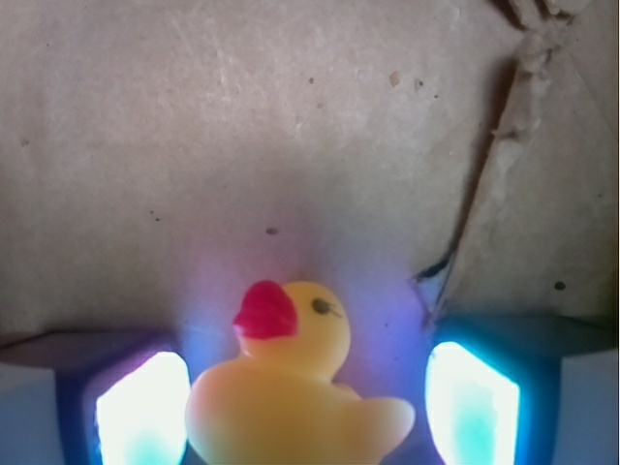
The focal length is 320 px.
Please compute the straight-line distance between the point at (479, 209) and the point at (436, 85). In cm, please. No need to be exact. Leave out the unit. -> 2
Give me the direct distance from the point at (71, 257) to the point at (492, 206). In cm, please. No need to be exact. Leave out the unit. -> 8
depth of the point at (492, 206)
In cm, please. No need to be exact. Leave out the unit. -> 6
